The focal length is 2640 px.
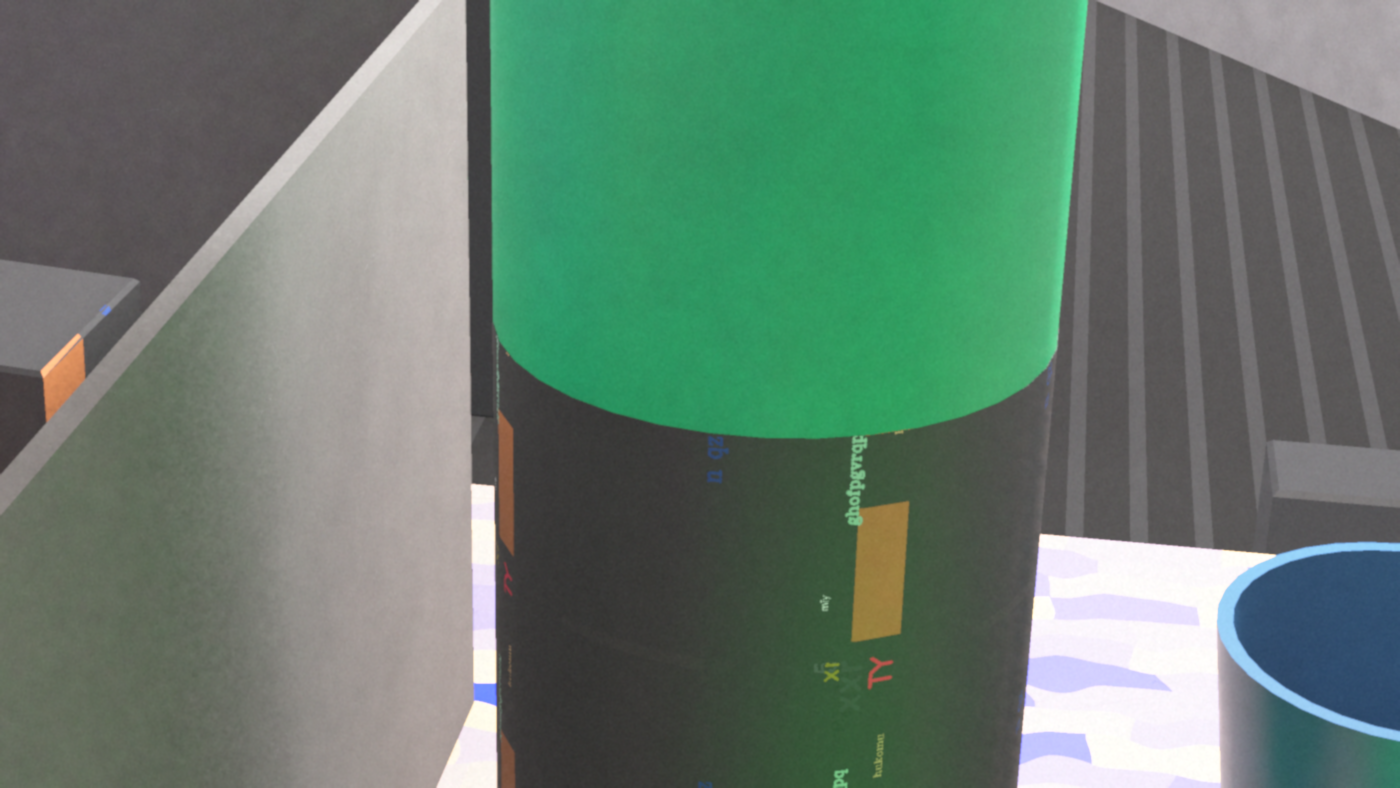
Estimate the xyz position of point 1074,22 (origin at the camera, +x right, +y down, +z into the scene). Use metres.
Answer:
(0.053, -0.053, 0.374)

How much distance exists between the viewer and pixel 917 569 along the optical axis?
388 millimetres

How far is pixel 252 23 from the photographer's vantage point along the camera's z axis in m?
0.535

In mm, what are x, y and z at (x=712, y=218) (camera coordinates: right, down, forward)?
(2, -24, 361)

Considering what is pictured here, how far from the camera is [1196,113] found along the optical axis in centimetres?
342.6

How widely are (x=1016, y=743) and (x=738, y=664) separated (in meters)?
0.063

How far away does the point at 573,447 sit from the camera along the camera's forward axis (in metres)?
0.387

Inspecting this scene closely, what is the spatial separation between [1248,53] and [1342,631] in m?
3.217

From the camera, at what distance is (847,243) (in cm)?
36.2

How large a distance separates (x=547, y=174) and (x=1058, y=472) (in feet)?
6.978

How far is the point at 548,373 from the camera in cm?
38.7

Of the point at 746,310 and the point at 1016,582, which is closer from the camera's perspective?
the point at 746,310

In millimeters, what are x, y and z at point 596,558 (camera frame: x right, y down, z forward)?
(-15, 24, 391)

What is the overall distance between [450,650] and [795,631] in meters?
0.197

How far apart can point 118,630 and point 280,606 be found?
0.078m

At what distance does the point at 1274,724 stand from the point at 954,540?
0.093 m

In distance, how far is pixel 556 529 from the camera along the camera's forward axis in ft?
1.298

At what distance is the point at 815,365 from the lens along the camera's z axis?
36.9 cm

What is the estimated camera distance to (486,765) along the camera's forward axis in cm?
57.7

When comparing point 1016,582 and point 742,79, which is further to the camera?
point 1016,582
